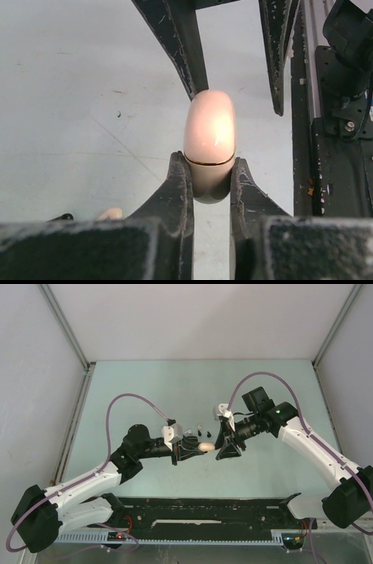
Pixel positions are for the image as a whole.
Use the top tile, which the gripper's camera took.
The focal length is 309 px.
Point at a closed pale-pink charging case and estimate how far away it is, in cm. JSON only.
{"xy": [209, 125], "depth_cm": 12.6}
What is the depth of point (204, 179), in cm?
12.5
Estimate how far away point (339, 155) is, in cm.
41.7
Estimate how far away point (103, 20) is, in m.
0.59
